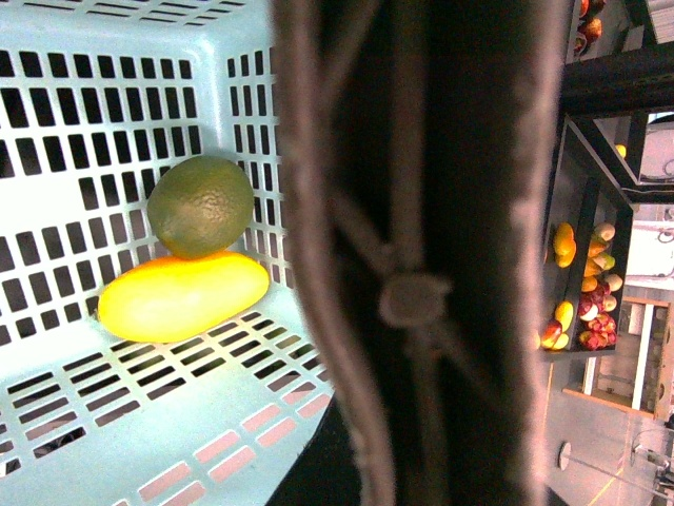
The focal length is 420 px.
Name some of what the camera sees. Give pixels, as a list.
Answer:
- blurred brown plastic basket handle (421,253)

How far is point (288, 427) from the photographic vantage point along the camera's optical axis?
0.785 feet

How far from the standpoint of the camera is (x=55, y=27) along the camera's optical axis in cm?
24.0

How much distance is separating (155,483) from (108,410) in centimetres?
6.5

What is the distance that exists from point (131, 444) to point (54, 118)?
7.72 inches

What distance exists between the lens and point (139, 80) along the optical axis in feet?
0.91

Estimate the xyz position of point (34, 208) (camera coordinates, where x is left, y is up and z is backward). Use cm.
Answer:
(18.7, 3.1, -25.7)

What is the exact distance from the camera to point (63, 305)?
286 mm

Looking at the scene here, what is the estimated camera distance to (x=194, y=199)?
27.3 cm

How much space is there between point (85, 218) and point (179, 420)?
148 millimetres

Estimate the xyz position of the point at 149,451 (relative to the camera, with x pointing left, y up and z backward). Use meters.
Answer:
(0.102, -0.104, -0.226)

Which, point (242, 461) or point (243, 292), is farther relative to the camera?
point (243, 292)

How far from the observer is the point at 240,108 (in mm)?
303

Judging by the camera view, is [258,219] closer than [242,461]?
No

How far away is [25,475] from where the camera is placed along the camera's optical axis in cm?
21.2

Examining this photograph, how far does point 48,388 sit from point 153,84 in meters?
0.21

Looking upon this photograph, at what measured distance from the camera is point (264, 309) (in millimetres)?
334
